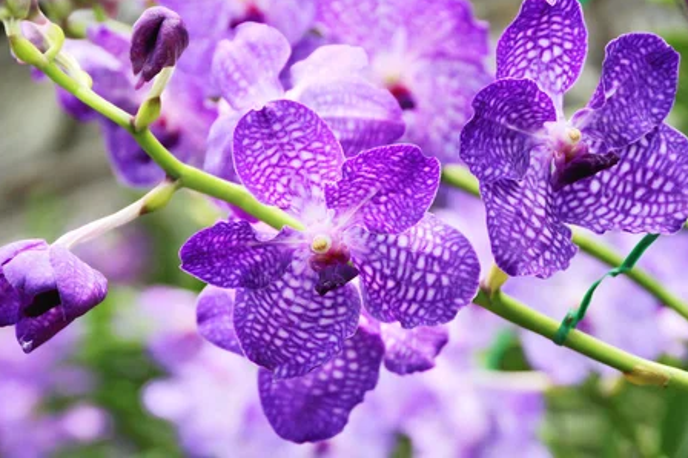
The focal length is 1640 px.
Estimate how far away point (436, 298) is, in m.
0.39
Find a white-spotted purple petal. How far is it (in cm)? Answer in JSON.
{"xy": [642, 188], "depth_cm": 39.1}
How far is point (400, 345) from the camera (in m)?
0.43
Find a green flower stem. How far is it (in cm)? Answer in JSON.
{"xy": [635, 275], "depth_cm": 49.3}
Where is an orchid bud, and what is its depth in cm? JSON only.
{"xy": [36, 289], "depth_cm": 38.6}
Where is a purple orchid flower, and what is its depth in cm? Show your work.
Location: (330, 242)
Edges: (198, 232), (478, 269)
Size in the image = sqrt((478 - 198)^2 + (269 - 232)^2) = 282 px
Physical size: about 6.8 cm
Distance from the camera = focal length * physical size / size in the image = 1640 * 6.8 / 282 = 39.5 cm
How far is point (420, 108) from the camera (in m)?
0.48
